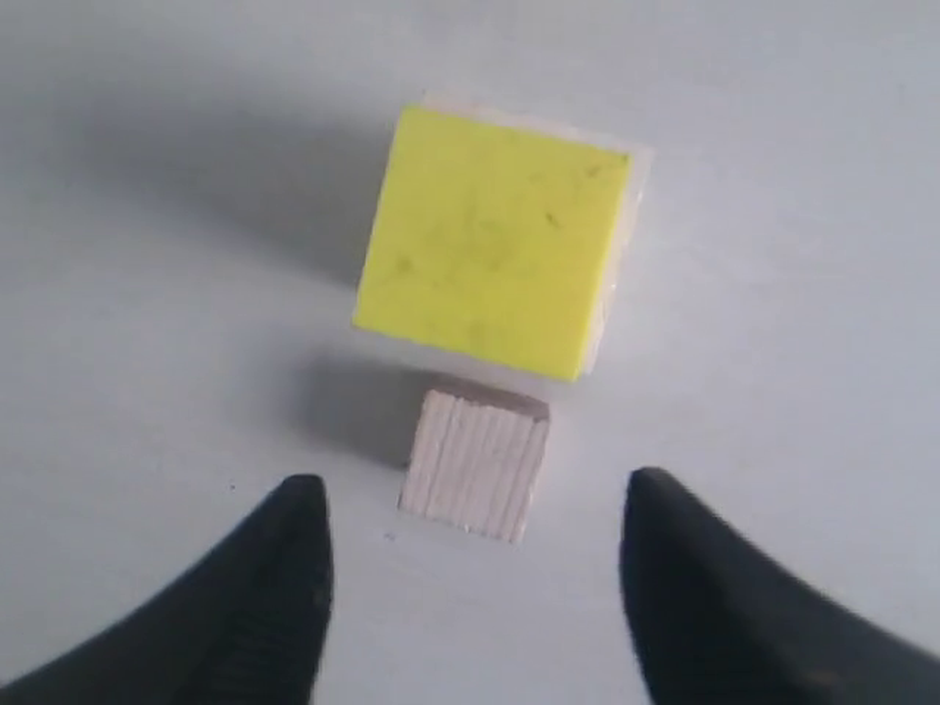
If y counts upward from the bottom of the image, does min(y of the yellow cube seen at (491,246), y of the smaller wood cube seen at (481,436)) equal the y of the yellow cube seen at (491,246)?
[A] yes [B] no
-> [B]
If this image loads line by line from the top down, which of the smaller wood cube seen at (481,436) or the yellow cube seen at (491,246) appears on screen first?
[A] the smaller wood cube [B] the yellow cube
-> [B]
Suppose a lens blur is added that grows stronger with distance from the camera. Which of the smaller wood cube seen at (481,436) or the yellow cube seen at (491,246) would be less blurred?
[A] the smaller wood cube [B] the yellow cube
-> [B]
